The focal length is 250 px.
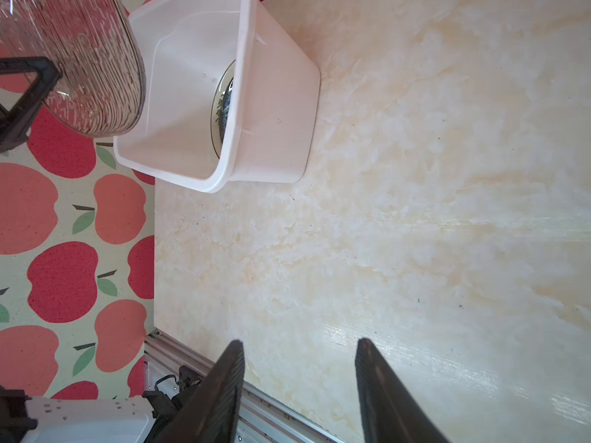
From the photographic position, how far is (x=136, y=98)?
0.715ft

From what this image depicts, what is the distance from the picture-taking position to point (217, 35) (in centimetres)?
38.1

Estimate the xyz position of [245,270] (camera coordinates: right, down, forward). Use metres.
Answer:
(-0.100, 0.092, 0.507)

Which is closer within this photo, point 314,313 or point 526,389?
point 526,389

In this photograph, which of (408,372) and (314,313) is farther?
(314,313)

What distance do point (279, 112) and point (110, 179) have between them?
0.635 metres

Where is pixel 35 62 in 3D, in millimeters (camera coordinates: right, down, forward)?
(-237, -136, 224)

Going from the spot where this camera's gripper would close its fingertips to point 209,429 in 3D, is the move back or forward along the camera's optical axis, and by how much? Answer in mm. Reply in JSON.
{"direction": "back", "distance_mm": 32}

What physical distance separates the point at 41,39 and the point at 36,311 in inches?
24.68

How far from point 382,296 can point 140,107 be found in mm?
345

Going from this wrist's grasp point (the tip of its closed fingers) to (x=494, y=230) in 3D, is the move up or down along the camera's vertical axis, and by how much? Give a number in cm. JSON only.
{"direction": "up", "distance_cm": 3.7}

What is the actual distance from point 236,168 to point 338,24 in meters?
0.276

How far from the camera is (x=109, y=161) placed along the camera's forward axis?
70.3 cm

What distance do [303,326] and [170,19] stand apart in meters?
0.498

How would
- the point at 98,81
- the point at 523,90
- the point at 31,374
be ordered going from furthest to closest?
the point at 31,374, the point at 523,90, the point at 98,81

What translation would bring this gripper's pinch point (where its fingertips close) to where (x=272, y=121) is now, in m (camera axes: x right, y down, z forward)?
(-0.030, -0.167, 0.216)

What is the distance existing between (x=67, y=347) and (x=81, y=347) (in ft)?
0.100

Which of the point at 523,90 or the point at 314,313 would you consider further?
the point at 314,313

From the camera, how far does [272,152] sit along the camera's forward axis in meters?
0.330

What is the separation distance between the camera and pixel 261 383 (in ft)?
1.601

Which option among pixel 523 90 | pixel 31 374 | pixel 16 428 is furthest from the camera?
pixel 31 374

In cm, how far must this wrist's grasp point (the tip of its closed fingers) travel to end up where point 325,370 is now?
35.4

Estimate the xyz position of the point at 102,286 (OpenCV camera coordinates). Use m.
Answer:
(-0.531, 0.165, 0.696)

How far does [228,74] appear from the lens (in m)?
0.423

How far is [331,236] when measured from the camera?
38.7cm

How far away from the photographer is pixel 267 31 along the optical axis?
26.9cm

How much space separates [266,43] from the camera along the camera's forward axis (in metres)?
0.270
